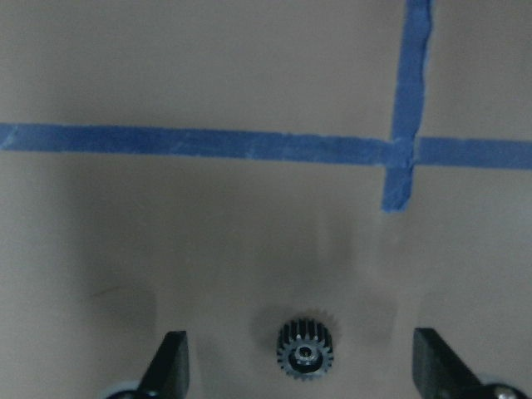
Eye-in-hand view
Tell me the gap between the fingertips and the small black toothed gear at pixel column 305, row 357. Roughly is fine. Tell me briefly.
1 cm away.
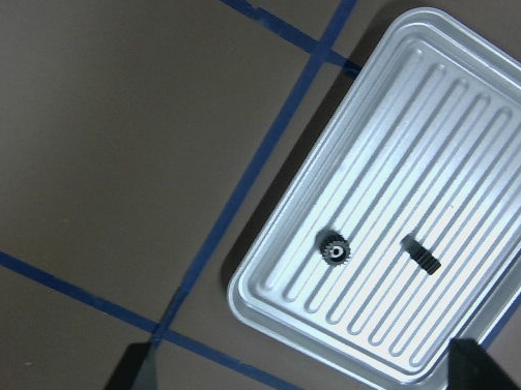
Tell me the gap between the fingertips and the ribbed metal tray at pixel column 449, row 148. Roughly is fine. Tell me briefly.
24 cm away.
